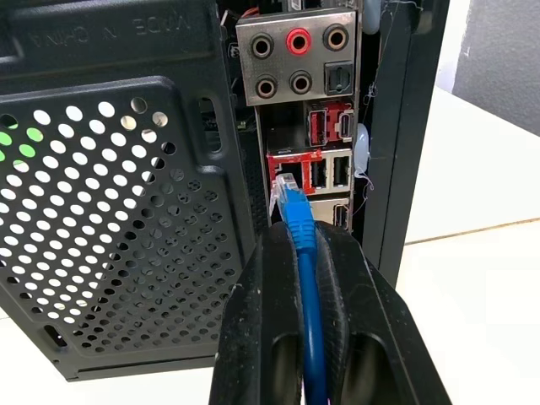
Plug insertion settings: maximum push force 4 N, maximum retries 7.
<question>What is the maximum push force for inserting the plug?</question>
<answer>The maximum push force is 4 N.</answer>
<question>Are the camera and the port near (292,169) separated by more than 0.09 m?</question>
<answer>yes</answer>
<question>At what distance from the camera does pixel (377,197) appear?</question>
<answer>The camera is 0.142 m from pixel (377,197).</answer>
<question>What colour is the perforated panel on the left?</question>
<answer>Black.</answer>
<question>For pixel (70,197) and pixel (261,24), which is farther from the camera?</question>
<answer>Pixel (70,197).</answer>
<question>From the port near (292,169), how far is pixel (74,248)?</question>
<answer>Best guess: 0.099 m.</answer>
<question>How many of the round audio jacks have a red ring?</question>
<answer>One of the round audio jacks has a red ring.</answer>
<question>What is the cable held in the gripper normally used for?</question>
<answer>It is normally used to connect a computer to a wired network.</answer>
